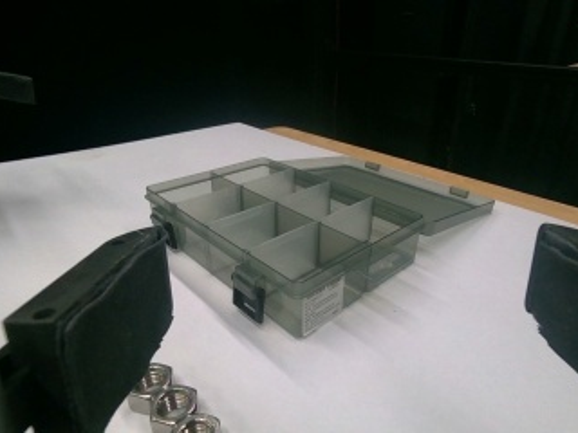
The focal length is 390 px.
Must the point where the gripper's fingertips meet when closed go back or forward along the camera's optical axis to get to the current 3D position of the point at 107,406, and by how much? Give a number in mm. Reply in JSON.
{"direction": "back", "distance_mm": 43}

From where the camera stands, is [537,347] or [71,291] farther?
[537,347]

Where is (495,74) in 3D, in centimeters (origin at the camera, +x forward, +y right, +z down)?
(100.8, 55.1, -37.8)

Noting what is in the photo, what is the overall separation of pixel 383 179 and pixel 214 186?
19.5 cm

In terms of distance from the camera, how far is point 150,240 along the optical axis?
86 millimetres

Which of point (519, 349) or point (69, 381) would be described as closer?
point (69, 381)

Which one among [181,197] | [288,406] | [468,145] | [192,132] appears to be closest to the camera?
[288,406]

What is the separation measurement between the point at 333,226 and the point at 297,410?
0.138 metres

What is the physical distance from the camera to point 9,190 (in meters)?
0.444

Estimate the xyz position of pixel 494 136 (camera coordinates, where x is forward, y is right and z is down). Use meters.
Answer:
(1.813, 0.982, -0.385)

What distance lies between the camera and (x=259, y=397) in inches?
7.72

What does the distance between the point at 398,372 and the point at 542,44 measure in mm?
1897

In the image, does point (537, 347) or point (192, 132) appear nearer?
point (537, 347)

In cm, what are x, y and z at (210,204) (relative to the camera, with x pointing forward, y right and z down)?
(32.8, -6.4, -1.0)

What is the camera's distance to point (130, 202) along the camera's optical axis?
1.342 ft

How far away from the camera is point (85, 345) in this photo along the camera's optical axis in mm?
63

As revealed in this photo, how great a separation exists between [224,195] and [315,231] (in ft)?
0.314

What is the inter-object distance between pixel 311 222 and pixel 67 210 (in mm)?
257

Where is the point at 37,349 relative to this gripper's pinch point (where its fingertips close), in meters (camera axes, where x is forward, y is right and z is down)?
(-0.053, -0.053, 0.011)

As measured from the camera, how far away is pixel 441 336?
23.0 cm

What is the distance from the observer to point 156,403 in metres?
0.184

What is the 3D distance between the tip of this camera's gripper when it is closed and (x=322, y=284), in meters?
0.111

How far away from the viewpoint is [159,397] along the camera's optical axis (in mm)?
187

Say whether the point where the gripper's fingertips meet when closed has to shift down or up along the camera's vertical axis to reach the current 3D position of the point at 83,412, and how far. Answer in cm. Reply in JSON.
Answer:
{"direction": "down", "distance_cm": 2.2}

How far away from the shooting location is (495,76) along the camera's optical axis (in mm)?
1010

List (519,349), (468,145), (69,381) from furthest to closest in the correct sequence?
1. (468,145)
2. (519,349)
3. (69,381)

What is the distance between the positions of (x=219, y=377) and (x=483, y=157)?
192.5 centimetres
